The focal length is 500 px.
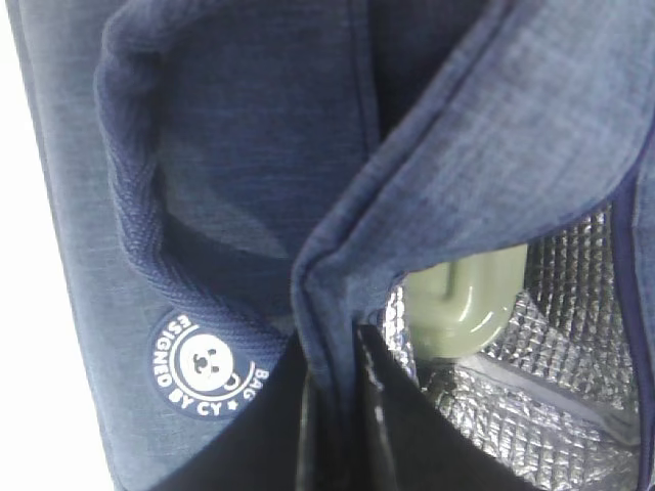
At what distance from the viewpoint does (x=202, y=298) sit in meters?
0.138

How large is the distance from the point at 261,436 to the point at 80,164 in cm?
9.6

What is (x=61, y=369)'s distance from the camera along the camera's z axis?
0.235m

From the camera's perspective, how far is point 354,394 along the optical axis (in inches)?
3.77

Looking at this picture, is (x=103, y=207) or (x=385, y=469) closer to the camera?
(x=385, y=469)

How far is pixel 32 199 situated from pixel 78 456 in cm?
12.5

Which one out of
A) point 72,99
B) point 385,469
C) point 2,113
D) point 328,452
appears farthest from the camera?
point 2,113

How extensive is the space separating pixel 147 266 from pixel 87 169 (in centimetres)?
3.0

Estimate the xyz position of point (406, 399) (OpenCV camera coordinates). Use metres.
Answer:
(0.013, 0.028, 0.084)

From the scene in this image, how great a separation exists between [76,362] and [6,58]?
135 millimetres

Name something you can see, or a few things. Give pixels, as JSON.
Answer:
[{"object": "lunch box", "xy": [466, 301]}, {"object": "navy lunch bag", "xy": [236, 134]}]

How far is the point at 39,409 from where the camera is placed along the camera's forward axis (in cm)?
23.4

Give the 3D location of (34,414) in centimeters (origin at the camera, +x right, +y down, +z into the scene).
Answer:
(-13.5, 8.6, 23.4)

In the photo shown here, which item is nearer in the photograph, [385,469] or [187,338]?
[385,469]

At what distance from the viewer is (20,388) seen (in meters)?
0.229

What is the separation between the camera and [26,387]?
23.0 cm

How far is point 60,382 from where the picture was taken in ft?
0.772

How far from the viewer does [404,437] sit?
73 millimetres
